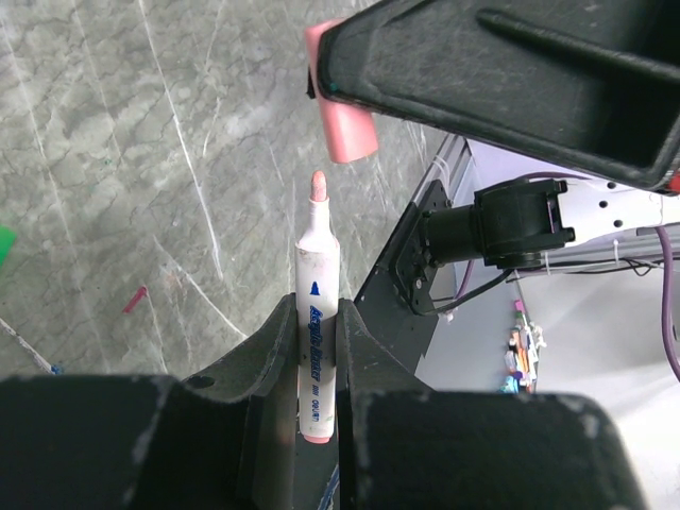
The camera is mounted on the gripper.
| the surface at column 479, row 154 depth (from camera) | 72cm |
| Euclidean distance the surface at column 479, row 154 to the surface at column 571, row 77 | 67cm |
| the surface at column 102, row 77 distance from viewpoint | 21cm |
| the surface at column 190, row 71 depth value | 26cm |
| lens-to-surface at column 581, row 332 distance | 95cm |
